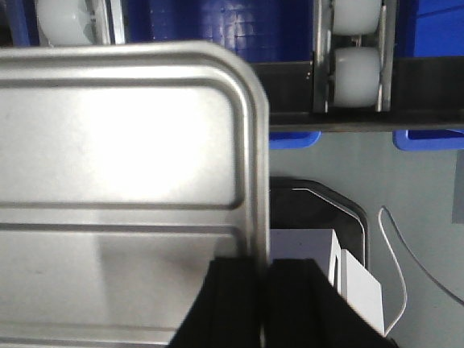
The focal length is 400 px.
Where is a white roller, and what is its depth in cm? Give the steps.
Position in the image: (357, 65)
Edges: (356, 106), (358, 47)
Apparent span = sqrt((358 - 356)^2 + (106 - 47)^2) = 59 px
Actual span ≈ 2.9 cm
Depth = focal length * actual span / apparent span = 400 * 2.9 / 59 = 19.7 cm
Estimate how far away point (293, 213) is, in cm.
82.1
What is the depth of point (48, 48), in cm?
11.5
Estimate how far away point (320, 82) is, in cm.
21.0
